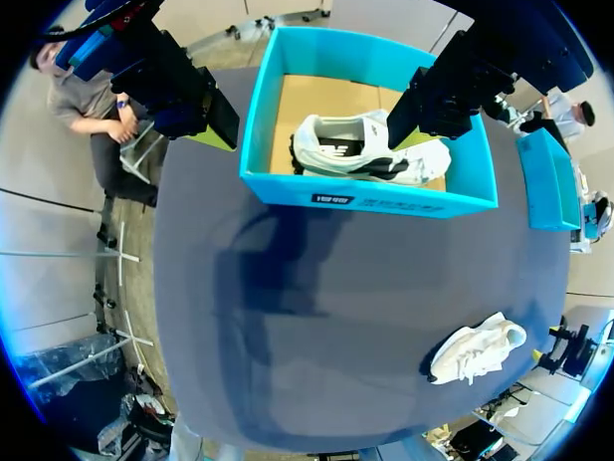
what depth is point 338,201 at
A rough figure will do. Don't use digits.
thirty centimetres
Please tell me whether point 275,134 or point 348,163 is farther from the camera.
point 275,134
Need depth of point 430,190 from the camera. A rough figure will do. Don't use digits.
twenty-two centimetres
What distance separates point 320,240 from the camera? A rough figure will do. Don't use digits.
thirty-six centimetres
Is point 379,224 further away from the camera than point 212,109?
yes
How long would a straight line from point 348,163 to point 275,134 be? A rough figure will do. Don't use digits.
seventeen centimetres
